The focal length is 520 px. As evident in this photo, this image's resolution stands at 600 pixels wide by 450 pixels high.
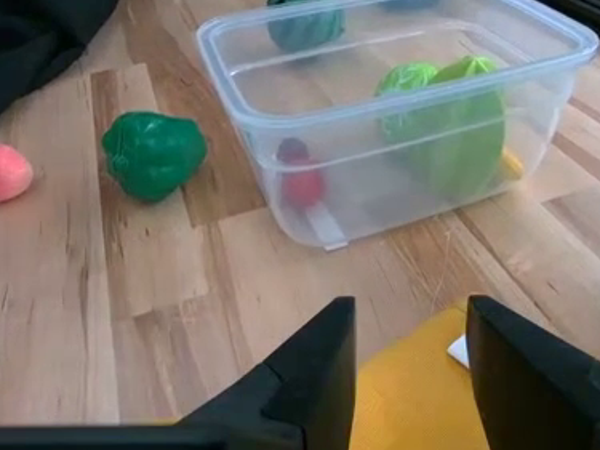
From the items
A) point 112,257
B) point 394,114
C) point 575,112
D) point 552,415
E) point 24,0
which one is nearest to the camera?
point 552,415

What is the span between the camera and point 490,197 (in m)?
0.28

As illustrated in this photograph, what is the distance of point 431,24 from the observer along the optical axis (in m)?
0.32

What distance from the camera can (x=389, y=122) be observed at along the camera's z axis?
217mm

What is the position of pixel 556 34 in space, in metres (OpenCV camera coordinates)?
(0.128, -0.096, 0.250)

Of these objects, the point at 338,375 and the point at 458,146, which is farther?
the point at 458,146

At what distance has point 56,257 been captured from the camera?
27.9 cm

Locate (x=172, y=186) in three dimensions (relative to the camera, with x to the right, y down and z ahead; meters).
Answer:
(-0.068, -0.021, 0.298)

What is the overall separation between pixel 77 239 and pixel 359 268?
148 millimetres

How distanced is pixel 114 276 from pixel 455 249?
166 millimetres

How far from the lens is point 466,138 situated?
0.24 meters

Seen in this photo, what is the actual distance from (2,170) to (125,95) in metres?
0.12

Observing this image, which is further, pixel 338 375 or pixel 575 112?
pixel 575 112

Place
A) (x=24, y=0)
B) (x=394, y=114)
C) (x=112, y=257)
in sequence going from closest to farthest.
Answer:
(x=394, y=114), (x=112, y=257), (x=24, y=0)

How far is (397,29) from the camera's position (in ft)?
1.04

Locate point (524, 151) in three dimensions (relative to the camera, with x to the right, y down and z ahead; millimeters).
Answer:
(116, -38, 261)

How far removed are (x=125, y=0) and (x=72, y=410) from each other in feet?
1.59

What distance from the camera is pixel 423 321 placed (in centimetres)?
22.5

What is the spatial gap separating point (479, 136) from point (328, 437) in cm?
19.8

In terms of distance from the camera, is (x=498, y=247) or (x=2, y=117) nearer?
(x=498, y=247)

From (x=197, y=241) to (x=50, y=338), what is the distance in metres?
0.08

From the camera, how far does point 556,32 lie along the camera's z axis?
0.821 ft

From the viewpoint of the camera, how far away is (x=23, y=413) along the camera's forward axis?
0.21m
